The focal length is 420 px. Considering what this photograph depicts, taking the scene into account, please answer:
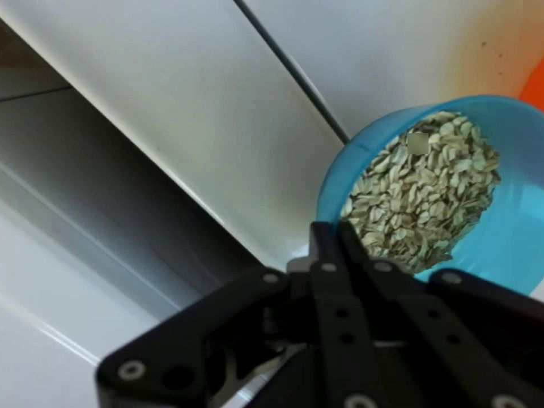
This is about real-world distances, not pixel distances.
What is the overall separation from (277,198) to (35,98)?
25.8 cm

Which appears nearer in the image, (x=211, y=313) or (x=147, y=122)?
(x=211, y=313)

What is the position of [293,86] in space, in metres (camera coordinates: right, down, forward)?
(0.011, -0.062, 0.220)

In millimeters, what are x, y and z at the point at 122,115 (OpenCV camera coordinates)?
(-72, -43, 197)

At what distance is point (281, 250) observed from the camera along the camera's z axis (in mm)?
245

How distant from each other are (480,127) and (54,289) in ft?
0.76

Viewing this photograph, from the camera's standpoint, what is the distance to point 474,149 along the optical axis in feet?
0.70

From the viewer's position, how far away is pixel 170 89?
0.20 metres

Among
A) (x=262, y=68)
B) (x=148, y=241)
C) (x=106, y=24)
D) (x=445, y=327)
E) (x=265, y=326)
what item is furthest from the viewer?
(x=148, y=241)

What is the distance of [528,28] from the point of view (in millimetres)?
247

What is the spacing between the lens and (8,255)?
0.20m

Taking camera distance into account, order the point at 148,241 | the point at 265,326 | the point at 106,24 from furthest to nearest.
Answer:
1. the point at 148,241
2. the point at 106,24
3. the point at 265,326

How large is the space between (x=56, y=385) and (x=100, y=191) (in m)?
0.14

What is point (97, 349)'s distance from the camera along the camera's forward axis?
228mm

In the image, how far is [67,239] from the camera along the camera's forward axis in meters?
0.22

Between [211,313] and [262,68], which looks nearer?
[211,313]

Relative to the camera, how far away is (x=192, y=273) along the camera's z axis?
0.37m

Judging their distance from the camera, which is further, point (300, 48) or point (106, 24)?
point (300, 48)

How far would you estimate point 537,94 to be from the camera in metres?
0.25

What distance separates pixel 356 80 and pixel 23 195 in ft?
0.62

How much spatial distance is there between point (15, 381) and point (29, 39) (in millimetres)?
174

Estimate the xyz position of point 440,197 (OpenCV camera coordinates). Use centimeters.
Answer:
(8.7, -0.3, 21.9)
